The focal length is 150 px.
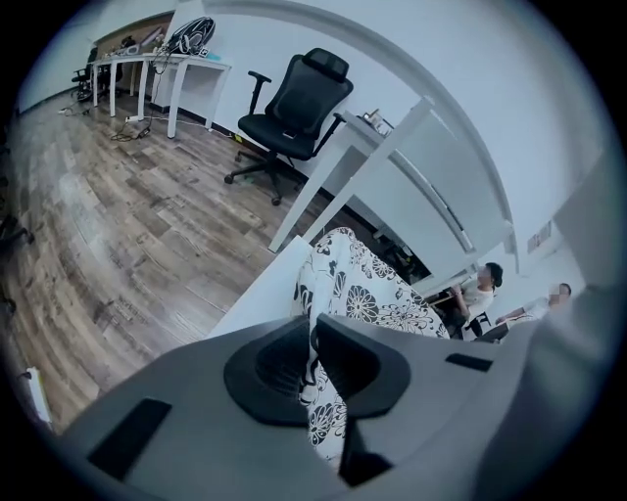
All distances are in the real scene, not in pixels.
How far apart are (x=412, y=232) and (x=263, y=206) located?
92.9 cm

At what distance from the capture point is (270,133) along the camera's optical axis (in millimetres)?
723

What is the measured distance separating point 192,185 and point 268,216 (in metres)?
0.556

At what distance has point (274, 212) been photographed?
101.1cm

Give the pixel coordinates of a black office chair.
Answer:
(293, 107)

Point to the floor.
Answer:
(107, 224)

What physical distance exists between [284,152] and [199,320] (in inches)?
37.34

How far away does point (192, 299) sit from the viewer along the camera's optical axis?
50.2 cm

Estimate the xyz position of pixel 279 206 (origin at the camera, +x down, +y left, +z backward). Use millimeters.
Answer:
(-313, 246, -1066)

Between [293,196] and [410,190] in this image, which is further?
[293,196]

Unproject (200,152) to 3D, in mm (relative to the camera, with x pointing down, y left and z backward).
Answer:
(-805, 933, -920)

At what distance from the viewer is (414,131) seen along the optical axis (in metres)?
0.190

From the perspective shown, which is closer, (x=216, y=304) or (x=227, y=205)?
(x=216, y=304)

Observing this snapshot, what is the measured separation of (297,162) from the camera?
1314 mm

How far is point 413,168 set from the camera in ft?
0.752

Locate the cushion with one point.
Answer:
(377,297)

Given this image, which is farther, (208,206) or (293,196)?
(293,196)

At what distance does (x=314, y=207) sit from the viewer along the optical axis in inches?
51.21

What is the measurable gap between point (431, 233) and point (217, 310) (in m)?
0.783

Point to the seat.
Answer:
(277, 136)

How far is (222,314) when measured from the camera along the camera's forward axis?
54.7 centimetres
